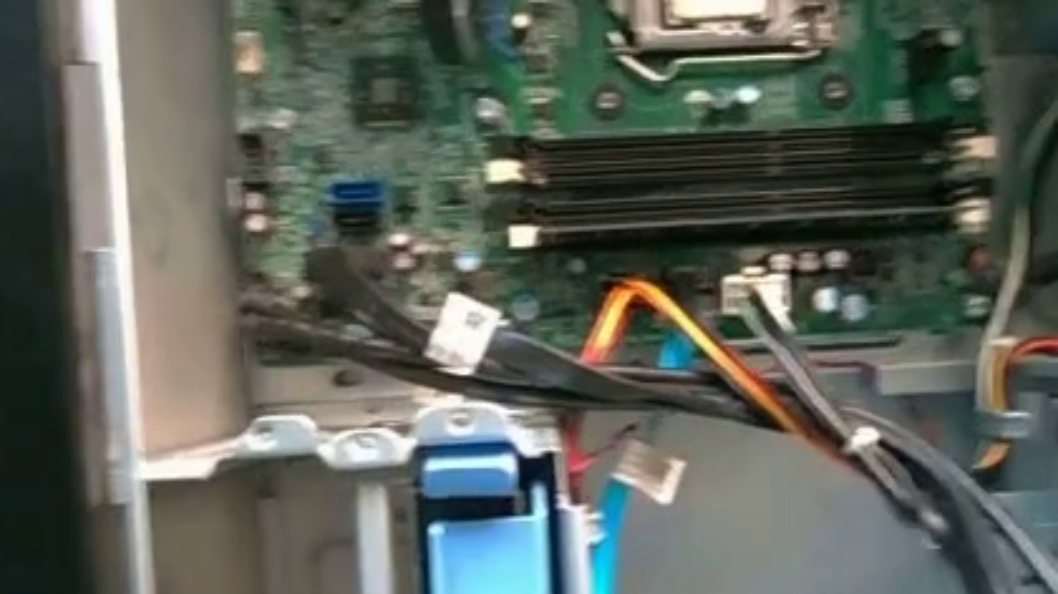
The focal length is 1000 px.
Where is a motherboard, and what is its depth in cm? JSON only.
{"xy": [588, 26], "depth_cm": 32.2}
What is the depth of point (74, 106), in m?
0.17
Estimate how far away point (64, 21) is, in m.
0.17
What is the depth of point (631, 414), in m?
0.28
